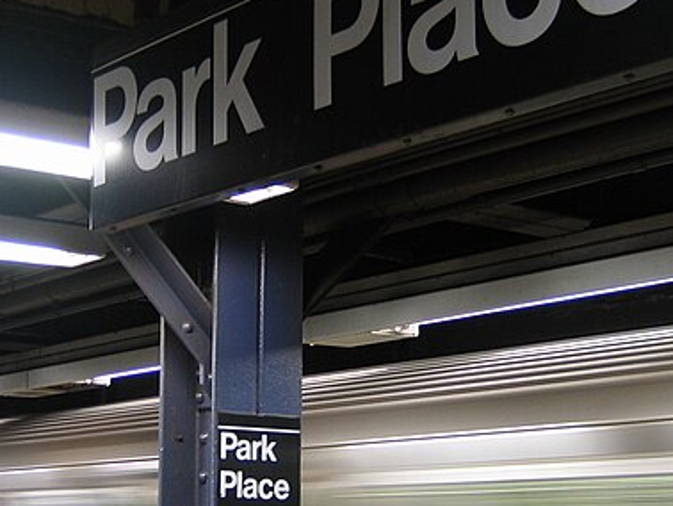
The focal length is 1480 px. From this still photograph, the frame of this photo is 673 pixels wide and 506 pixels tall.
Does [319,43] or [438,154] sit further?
[438,154]

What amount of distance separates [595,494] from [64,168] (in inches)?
90.5

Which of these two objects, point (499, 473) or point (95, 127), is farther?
point (499, 473)

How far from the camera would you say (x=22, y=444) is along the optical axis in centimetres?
816

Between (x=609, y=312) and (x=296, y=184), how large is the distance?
3.92m

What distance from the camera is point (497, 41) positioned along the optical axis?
2273mm

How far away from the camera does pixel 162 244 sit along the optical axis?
341 centimetres

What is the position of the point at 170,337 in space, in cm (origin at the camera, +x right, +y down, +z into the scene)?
(-41, 21, 364)

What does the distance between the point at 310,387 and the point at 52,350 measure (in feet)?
8.00

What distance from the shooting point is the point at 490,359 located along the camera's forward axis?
5537 millimetres

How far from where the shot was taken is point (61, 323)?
30.9ft

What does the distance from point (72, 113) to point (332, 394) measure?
292 cm

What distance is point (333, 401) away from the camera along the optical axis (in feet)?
19.6

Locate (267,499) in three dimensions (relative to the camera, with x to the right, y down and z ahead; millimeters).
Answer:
(-151, 544, 3250)

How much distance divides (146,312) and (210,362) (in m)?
5.41

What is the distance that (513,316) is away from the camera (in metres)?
7.02

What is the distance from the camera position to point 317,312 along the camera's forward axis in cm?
586

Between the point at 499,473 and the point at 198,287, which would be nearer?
the point at 198,287

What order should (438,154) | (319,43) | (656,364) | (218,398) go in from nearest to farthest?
(319,43)
(218,398)
(438,154)
(656,364)

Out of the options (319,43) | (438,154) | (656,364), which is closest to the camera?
(319,43)

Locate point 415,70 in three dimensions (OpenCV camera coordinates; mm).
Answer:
(126, -292, 2412)

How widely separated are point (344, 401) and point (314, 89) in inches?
134

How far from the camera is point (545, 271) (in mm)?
4722
